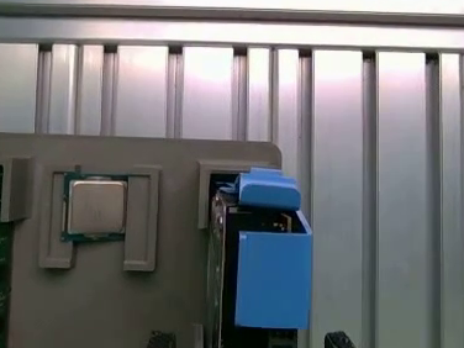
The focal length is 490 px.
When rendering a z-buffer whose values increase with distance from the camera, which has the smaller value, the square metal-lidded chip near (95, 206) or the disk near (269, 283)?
the disk
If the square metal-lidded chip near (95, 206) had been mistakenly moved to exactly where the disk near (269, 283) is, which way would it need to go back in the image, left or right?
left
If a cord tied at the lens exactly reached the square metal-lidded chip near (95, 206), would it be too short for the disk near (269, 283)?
no
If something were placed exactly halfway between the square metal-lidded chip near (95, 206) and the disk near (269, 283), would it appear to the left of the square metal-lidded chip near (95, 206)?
no
